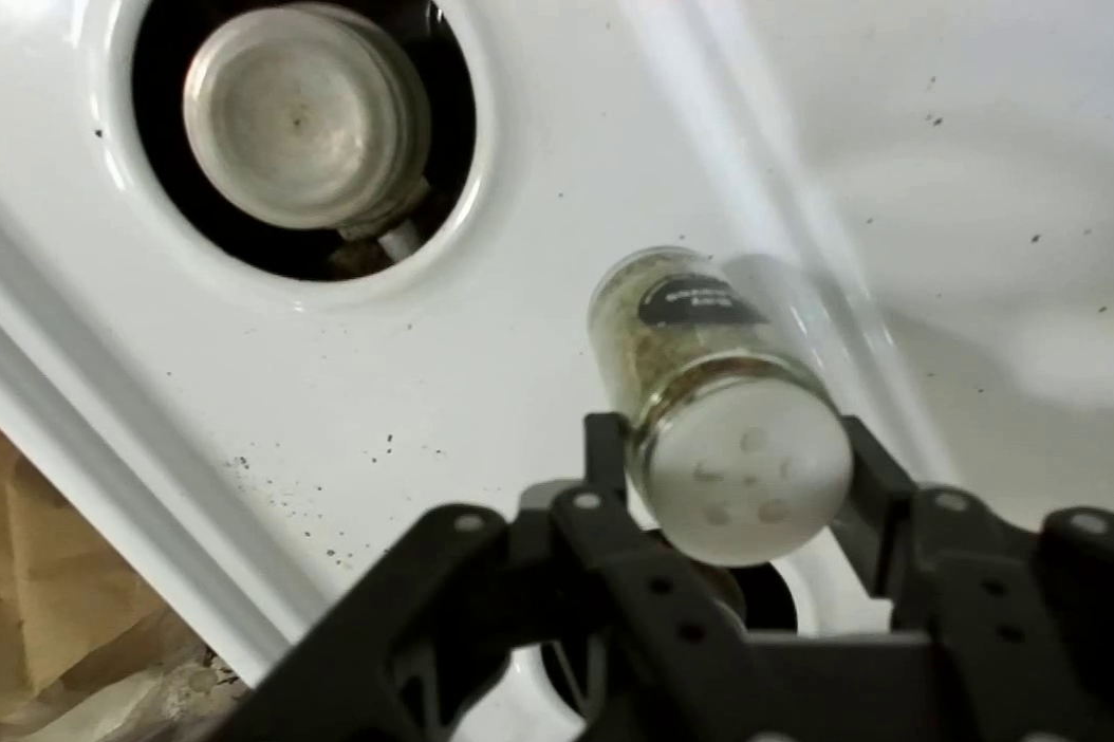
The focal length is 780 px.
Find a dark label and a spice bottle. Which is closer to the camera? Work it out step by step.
Dark label: pixel (691, 299), depth ≈ 18.0 cm
Spice bottle: pixel (738, 442), depth ≈ 14.4 cm
Depths: 14.4 < 18.0
Closer to the camera: spice bottle
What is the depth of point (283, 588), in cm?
28.5
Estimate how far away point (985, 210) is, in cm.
22.6
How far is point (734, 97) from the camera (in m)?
0.226
